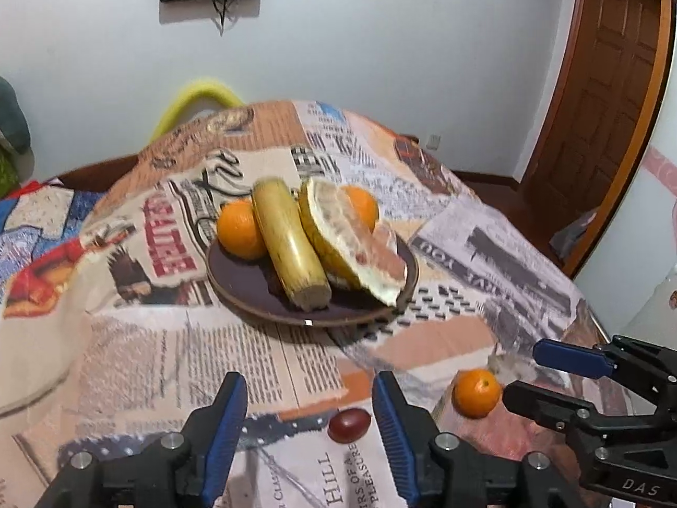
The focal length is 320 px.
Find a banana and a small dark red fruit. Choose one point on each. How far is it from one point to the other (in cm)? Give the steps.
Banana: at (297, 264), depth ≈ 22.9 cm
Small dark red fruit: at (349, 424), depth ≈ 18.4 cm
Difference across the image ≈ 10.6 cm
Depth difference = 22.9 - 18.4 = 4.5 cm
Total distance = √(difference across the image² + depth difference²) = √(10.6² + 4.5²) = 11.5 cm
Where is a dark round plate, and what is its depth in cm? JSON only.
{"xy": [248, 285], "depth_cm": 26.6}
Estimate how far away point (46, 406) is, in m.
0.18
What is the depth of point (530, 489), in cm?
5.3
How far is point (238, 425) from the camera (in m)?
0.10
